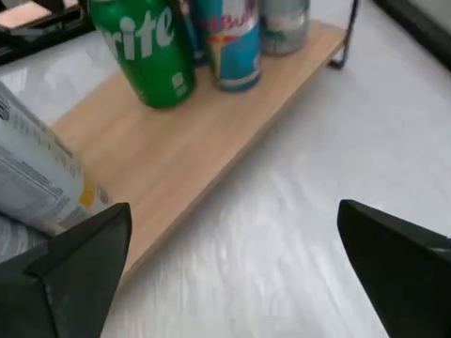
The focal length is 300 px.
[request] If this photo were flipped left-to-right, would the green can near (140, 23) appear to the left or right of the blue-and-silver Red Bull can near (227, 17)? Return JSON.
[reply] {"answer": "right"}
[request] Would shifting the blue-and-silver Red Bull can near (227, 17) a little to the right in the picture bring it closer to the green can near (140, 23) there? Return JSON.
[reply] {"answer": "no"}
